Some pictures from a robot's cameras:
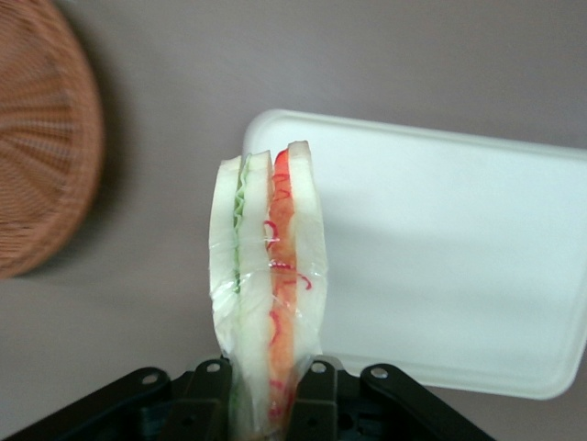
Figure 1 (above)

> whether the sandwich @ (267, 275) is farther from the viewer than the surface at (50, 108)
nope
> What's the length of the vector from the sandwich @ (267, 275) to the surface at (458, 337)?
around 33.0 cm
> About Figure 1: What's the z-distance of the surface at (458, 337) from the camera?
around 38.4 cm
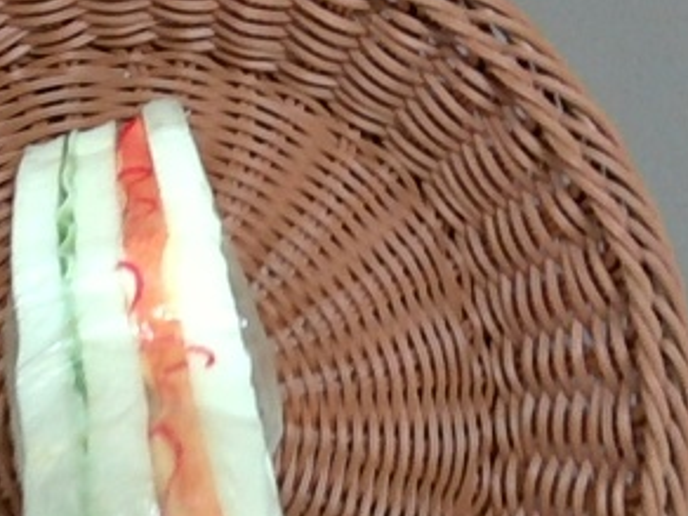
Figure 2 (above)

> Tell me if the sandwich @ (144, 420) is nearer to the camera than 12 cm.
nope
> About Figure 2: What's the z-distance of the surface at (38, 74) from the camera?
around 25.7 cm
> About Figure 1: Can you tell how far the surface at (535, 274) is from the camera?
around 36.7 cm
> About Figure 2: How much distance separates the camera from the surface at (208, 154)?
around 26.5 cm
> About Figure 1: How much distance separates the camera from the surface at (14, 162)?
around 34.4 cm
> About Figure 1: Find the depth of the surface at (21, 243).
around 34.6 cm
